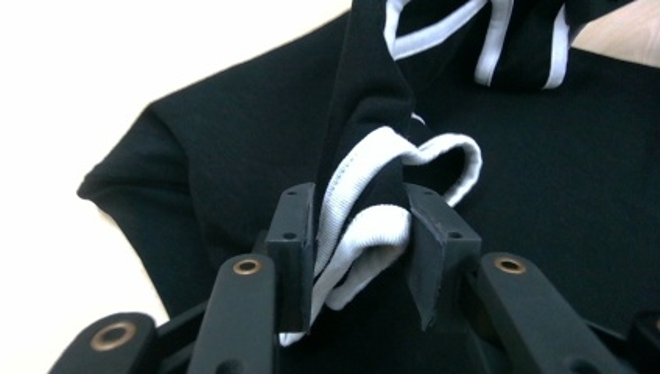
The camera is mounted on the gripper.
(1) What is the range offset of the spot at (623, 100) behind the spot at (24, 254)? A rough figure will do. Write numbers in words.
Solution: eight centimetres
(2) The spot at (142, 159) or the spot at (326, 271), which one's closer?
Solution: the spot at (326, 271)
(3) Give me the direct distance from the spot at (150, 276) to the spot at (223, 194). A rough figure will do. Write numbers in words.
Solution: five centimetres
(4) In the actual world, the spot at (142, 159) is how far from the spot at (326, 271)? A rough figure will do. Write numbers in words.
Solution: thirteen centimetres
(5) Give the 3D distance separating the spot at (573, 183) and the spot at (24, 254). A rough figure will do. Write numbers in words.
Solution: twenty-eight centimetres
